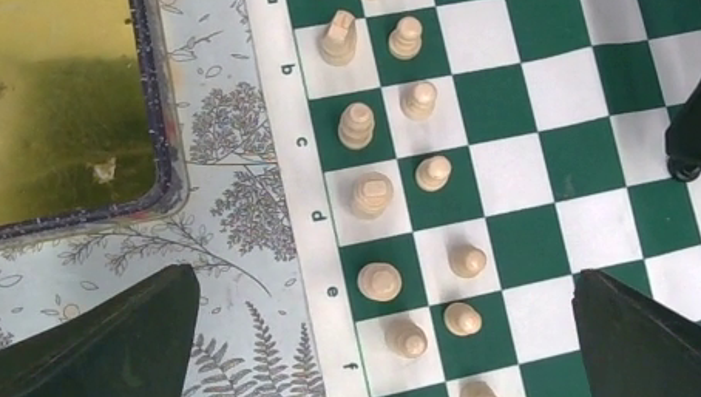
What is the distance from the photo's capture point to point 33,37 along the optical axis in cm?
33.0

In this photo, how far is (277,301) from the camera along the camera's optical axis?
1.057 feet

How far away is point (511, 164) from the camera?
33.1cm

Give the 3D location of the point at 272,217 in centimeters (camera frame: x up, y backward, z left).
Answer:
(-0.9, -32.7, 3.7)

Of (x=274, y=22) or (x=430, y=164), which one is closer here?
(x=430, y=164)

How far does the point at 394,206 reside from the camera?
1.074 ft

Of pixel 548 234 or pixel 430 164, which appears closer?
pixel 430 164

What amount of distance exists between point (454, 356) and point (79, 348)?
0.24 metres

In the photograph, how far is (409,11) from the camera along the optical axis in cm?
33.9

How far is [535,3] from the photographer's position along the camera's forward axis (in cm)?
34.0

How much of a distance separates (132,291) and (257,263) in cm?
19.8

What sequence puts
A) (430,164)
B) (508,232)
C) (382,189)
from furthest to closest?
(508,232) > (430,164) > (382,189)

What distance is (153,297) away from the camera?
0.12 meters

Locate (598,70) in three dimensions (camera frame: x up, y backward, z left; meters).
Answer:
(0.067, -0.337, -0.129)

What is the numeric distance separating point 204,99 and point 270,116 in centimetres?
3.4

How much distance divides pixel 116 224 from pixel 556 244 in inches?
8.43

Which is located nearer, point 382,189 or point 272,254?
point 382,189

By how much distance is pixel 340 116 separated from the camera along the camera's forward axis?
33.2 centimetres

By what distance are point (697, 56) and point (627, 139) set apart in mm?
62

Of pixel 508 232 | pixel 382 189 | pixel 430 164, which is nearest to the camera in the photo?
pixel 382 189

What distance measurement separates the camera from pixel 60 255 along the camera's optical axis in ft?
1.06

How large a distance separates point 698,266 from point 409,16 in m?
0.20

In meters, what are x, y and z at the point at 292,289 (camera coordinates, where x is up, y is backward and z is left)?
(-0.044, -0.323, 0.027)
